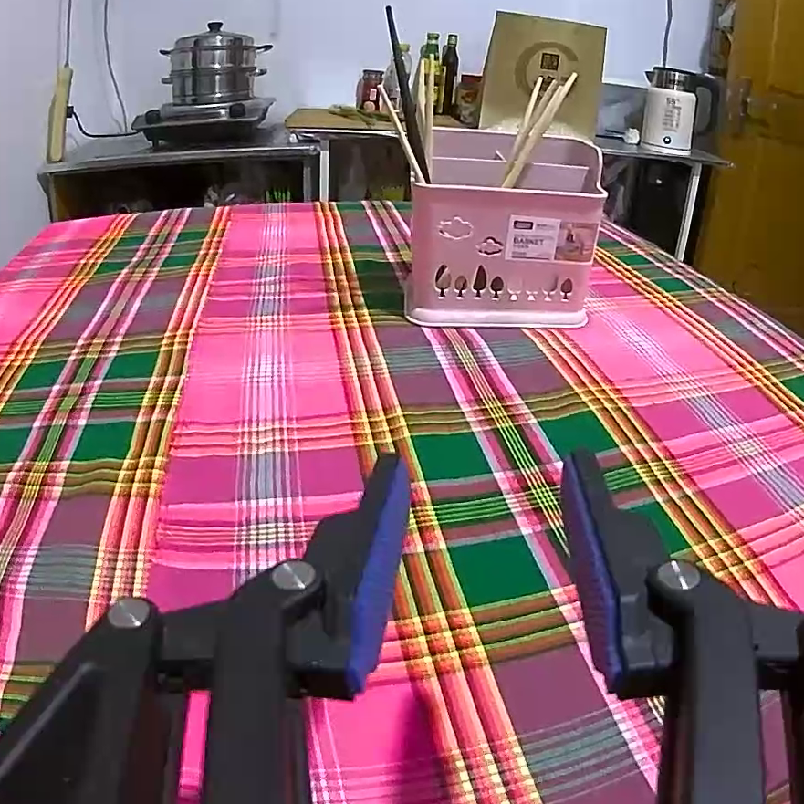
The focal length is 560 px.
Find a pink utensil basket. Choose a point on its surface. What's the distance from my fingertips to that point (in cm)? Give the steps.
Where the fingertips would meet: pixel (480, 468), depth ~ 13.1 cm
Pink utensil basket: pixel (497, 258), depth ~ 41.8 cm
Ahead = object depth - fingertip depth = 41.8 - 13.1 = 28.7 cm
Right of the fingertips ~ 1.2 cm
Down from the fingertips ~ -8.2 cm
Straight-line distance = sqrt(ahead**2 + right**2 + down**2) = sqrt(28.7**2 + 1.2**2 + (-8.2)**2) = 29.9 cm
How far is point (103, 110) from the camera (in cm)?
131.3
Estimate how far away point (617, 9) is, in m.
1.635
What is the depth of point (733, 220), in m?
1.628
